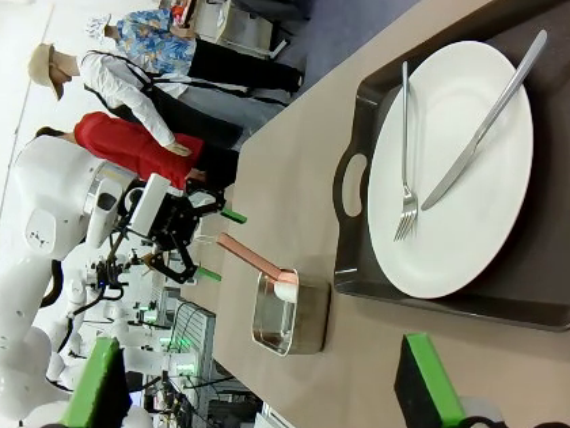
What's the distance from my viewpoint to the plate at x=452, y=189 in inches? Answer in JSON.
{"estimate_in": 18}
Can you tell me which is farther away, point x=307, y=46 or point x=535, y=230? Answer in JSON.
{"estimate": "point x=307, y=46"}
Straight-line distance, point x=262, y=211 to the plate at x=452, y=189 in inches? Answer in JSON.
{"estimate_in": 26}
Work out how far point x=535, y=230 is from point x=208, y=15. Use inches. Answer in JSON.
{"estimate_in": 179}
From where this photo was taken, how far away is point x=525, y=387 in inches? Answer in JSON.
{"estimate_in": 14}
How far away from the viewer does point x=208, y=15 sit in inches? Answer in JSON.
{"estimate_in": 173}
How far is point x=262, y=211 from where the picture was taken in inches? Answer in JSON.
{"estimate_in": 42}
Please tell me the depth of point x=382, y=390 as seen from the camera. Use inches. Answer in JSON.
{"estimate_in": 21}
